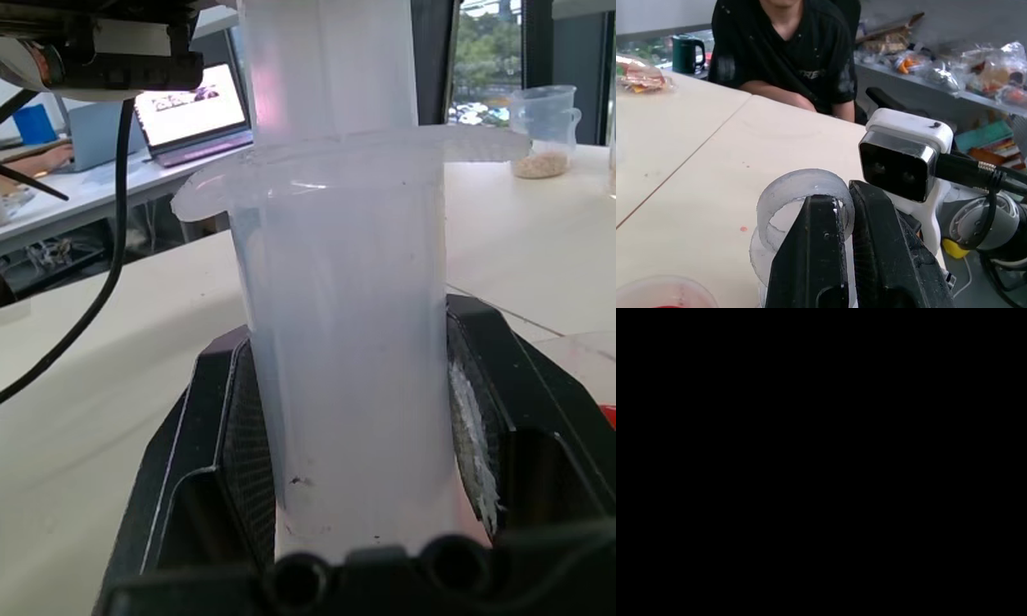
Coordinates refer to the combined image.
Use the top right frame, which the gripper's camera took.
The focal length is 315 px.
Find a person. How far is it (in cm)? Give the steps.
Position in the image: (783, 42)
Edges: (714, 42), (852, 52)
Span in the image = sqrt((852 - 714)^2 + (52 - 42)^2) = 138 px
True span: about 40.5 cm
Depth = focal length * true span / span in the image = 315 * 40.5 / 138 = 92.4 cm
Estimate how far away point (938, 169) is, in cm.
19.4
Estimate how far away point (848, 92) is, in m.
0.984
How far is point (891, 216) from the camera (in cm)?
7.8
